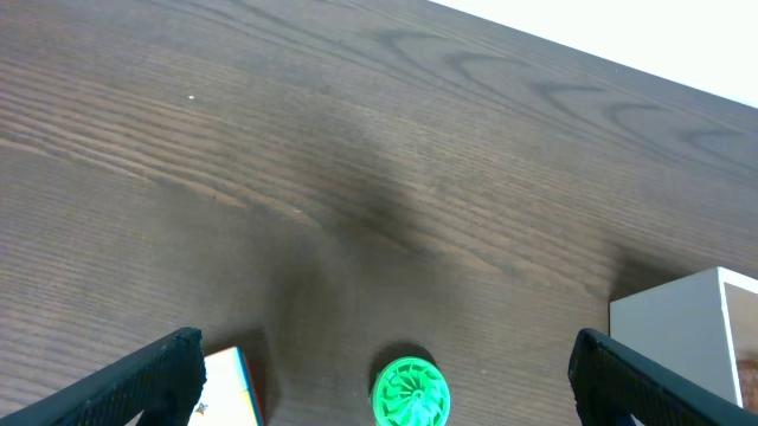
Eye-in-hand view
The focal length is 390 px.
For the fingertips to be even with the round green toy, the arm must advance 103mm.
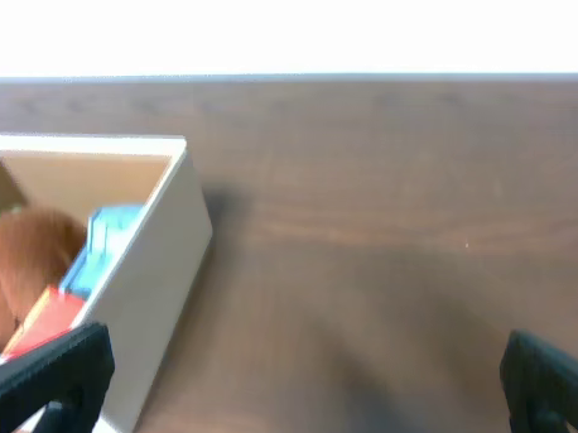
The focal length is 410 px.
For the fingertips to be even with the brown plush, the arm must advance 159mm.
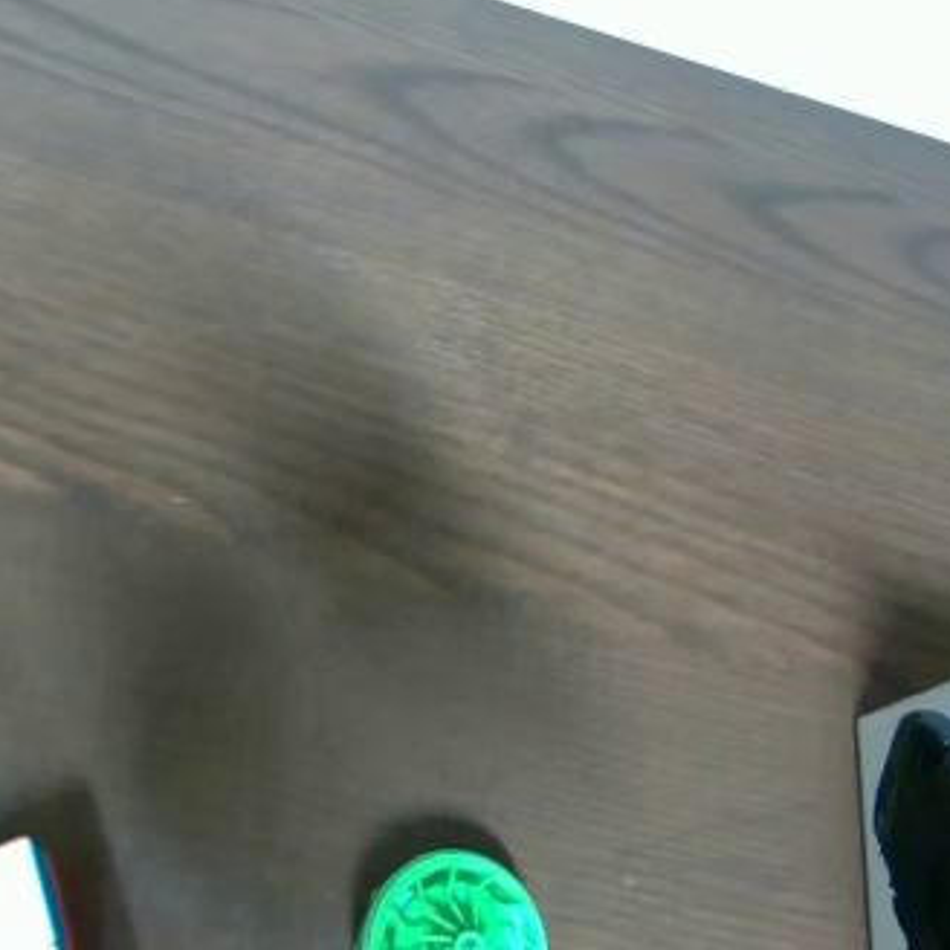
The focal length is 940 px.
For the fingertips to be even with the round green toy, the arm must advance 104mm.
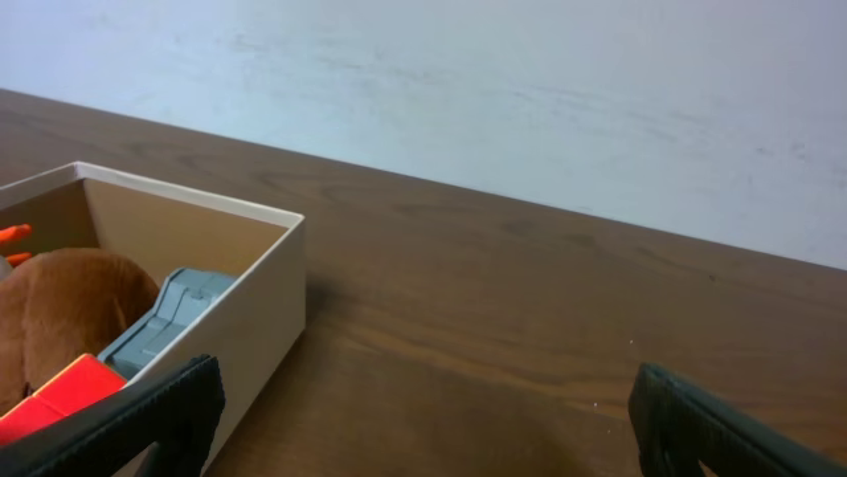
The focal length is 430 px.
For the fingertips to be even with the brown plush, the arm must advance 119mm.
